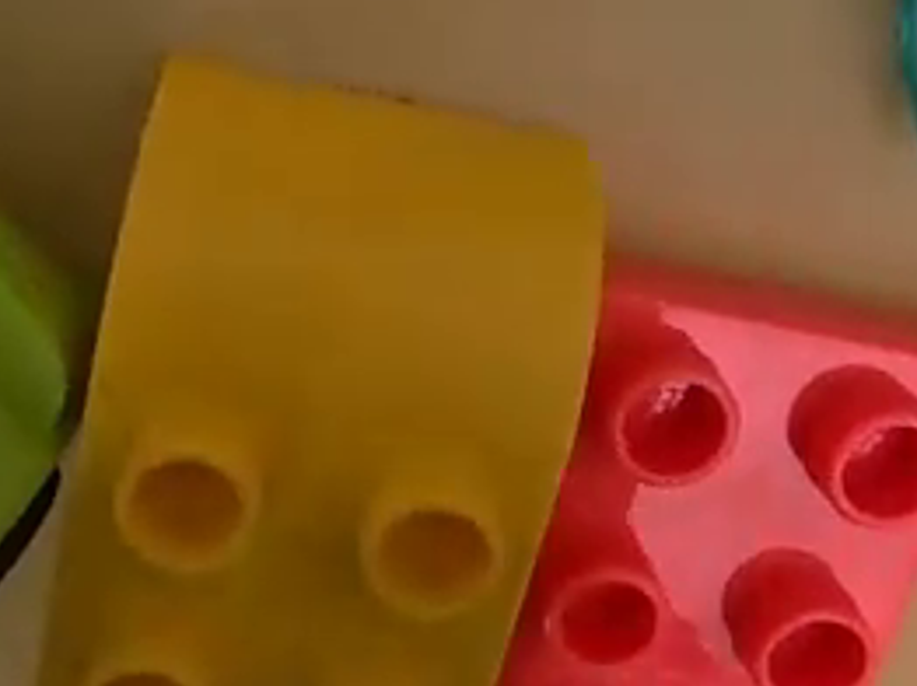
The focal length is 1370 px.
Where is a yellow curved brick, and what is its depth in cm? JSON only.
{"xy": [323, 425], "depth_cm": 9.3}
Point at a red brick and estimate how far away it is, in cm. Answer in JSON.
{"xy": [726, 551], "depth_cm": 10.4}
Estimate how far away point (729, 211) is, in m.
0.105
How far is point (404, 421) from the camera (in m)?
0.093
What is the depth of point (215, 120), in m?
0.096
